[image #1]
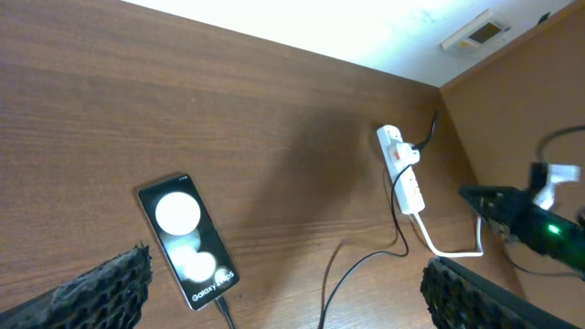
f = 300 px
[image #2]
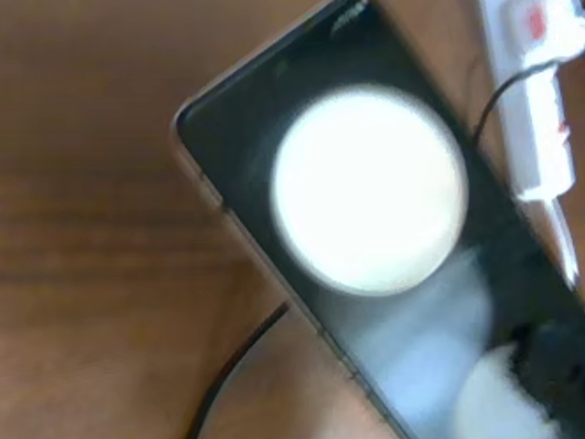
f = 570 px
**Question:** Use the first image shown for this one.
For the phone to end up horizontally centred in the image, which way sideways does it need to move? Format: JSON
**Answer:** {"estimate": "right"}

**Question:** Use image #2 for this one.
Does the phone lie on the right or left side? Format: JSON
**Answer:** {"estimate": "right"}

